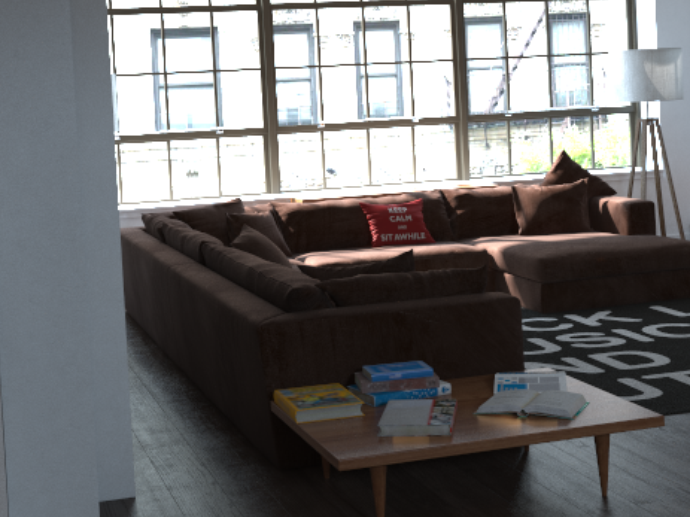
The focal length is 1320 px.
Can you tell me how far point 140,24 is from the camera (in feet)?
31.6

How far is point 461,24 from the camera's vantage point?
10319 millimetres

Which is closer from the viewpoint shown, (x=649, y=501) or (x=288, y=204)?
(x=649, y=501)

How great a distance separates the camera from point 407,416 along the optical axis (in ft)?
14.3

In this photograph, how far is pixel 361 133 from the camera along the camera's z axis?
1026 centimetres

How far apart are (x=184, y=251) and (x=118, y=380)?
2610 mm

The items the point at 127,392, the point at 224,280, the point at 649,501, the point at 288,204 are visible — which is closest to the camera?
the point at 649,501

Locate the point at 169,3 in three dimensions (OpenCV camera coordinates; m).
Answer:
(-1.31, -1.90, 9.71)

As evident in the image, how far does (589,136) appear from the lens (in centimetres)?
1083

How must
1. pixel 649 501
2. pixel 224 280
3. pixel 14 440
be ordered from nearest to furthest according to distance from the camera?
pixel 14 440 < pixel 649 501 < pixel 224 280

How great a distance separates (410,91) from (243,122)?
4.47 feet

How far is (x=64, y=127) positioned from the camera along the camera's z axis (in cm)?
384

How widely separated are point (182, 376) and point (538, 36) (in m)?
5.16

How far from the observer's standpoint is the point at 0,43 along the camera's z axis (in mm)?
3764

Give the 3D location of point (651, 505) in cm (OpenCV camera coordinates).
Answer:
(98, 78, 431)

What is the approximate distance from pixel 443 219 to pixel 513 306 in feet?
12.9

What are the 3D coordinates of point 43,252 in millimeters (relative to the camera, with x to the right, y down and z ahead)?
(-878, -19, 3865)

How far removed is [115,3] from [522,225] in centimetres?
338

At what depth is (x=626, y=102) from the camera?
9925mm

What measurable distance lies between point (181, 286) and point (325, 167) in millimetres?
4092

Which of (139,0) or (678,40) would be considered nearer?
(139,0)

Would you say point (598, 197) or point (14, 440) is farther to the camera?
point (598, 197)

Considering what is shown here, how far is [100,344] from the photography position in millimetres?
4594
